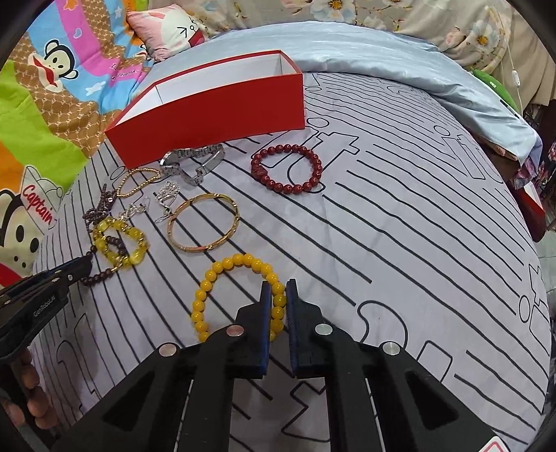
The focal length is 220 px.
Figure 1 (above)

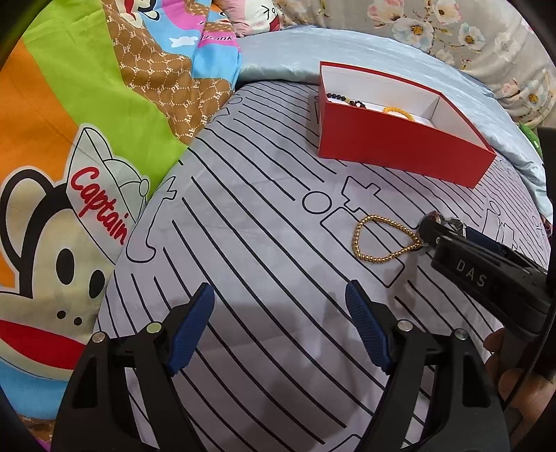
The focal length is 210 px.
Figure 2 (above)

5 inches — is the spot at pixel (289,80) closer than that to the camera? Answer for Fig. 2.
No.
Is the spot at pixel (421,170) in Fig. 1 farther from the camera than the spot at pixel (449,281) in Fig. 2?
Yes.
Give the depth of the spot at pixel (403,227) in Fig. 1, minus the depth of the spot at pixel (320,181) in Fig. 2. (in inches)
-2.1 inches.
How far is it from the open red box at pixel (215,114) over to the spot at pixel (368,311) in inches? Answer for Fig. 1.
Approx. 8.6 inches.
